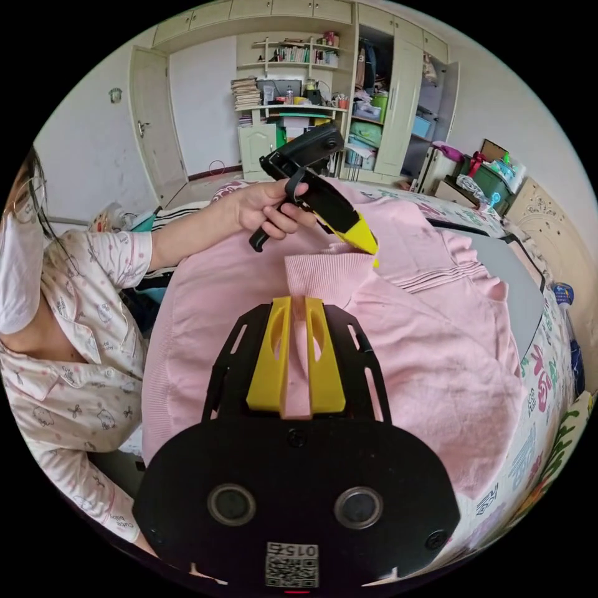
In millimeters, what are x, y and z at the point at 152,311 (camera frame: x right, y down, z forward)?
(-784, 45, 753)

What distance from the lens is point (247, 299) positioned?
279 millimetres

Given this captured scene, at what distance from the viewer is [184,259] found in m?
0.349

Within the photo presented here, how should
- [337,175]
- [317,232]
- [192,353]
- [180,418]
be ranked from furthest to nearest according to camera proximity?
[337,175]
[317,232]
[192,353]
[180,418]

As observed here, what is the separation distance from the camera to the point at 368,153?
1472 millimetres

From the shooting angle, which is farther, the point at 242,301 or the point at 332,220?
the point at 242,301

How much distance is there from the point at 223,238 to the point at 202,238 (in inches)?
1.80

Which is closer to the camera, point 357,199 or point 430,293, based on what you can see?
point 430,293

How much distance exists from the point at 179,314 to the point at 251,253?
17.8 cm

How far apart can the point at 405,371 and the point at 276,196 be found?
0.306 m

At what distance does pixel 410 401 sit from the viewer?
186 millimetres

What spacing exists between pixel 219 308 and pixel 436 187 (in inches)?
104.74

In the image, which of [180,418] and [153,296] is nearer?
[180,418]

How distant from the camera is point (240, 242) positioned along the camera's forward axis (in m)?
0.356

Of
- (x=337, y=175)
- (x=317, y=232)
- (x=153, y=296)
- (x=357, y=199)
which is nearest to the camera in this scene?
(x=317, y=232)

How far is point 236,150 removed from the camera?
206.4 centimetres

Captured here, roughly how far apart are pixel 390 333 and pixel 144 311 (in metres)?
1.045

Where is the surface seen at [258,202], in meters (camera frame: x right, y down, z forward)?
(-0.064, -0.158, 0.247)

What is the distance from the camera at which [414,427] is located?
166mm

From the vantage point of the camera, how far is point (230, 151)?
6.762 feet

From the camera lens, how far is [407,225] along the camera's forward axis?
0.442 meters

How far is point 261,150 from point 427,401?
2.662 m

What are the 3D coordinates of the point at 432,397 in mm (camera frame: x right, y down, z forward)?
(188, 132, 185)
